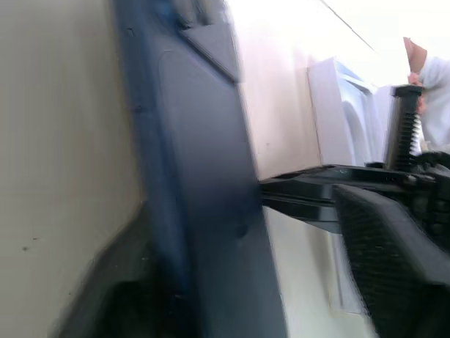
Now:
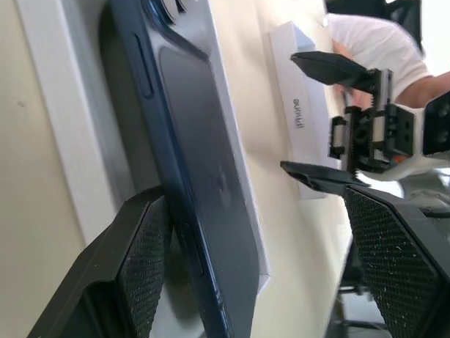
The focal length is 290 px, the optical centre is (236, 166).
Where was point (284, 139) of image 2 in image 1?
hidden
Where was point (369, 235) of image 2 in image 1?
on the gripper
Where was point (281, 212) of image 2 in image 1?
hidden
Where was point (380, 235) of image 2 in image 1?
on the gripper
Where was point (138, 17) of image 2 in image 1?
moved
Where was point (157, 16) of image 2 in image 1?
moved
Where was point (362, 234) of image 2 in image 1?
on the gripper
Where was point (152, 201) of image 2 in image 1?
on the gripper
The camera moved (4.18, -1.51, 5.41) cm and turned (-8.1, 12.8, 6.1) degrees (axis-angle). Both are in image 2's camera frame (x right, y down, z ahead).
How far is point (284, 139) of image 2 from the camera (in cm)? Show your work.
Match in image 1: hidden, so can't triangulate
Estimated depth ~ 31.2 cm
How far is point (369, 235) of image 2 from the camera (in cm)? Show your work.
Match in image 1: it moves with the camera, so can't triangulate
Estimated depth ~ 8.3 cm
